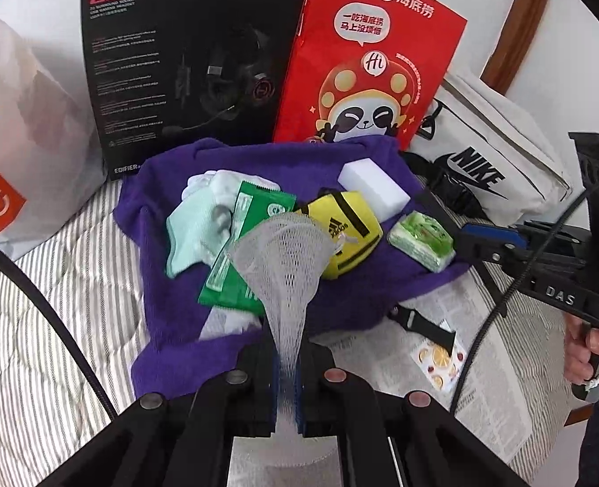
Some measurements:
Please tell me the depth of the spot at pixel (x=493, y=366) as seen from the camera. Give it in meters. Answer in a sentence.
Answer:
The depth is 0.24 meters.
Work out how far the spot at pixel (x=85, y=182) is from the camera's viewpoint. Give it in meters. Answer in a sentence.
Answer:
It's about 0.23 meters away.
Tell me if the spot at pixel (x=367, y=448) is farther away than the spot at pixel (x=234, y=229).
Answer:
Nope
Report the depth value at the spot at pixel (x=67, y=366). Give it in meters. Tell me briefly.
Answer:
Approximately 0.15 meters.
